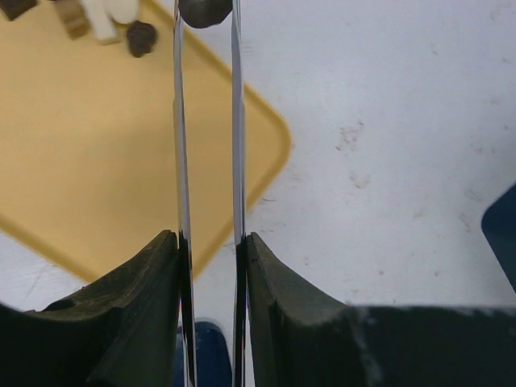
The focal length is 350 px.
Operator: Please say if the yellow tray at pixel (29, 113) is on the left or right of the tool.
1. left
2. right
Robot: 1
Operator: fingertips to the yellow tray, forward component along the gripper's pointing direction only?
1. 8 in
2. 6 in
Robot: 2
